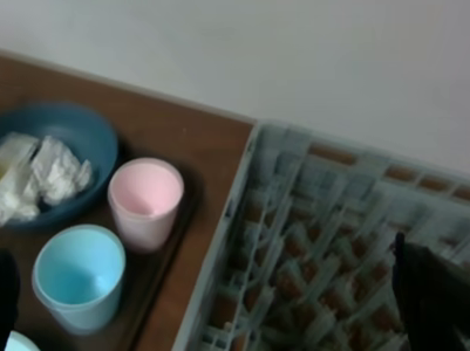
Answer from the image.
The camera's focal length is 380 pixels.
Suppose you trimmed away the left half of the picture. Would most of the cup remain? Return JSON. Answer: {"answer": "no"}
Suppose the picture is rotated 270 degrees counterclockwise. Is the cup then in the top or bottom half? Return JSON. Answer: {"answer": "top"}
